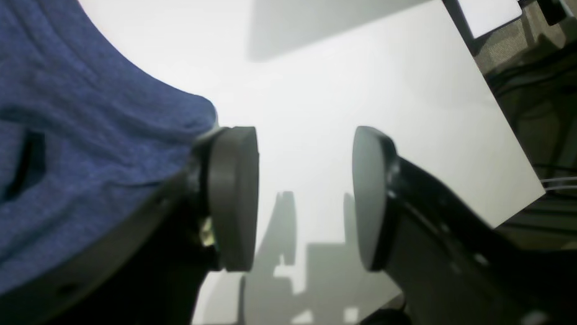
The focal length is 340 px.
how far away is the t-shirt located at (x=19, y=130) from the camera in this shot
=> 18.7 cm.
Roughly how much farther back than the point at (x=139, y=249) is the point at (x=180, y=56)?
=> 15.4 cm.
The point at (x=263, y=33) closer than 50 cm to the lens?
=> Yes.
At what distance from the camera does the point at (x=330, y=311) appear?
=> 21.5 cm.
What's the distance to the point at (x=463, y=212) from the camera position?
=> 7.0 cm.
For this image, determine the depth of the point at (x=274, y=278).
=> 21.3 cm.
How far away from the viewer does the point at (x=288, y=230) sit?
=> 21.7 cm.
